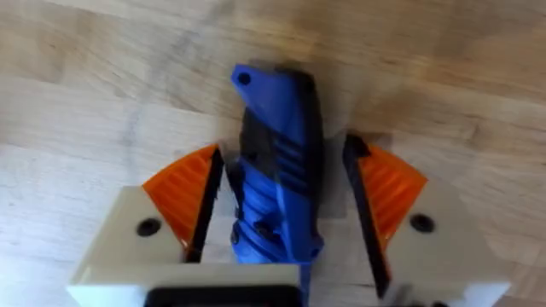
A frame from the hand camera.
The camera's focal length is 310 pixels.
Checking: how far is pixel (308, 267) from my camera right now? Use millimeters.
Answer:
207 millimeters.
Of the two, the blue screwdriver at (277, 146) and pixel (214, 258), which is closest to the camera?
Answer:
The blue screwdriver at (277, 146).
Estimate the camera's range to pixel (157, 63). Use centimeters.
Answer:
19.6 centimeters.
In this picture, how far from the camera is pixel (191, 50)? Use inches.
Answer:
7.6 inches.
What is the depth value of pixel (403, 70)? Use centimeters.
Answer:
19.3 centimeters.
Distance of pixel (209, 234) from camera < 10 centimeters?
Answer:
Nope.
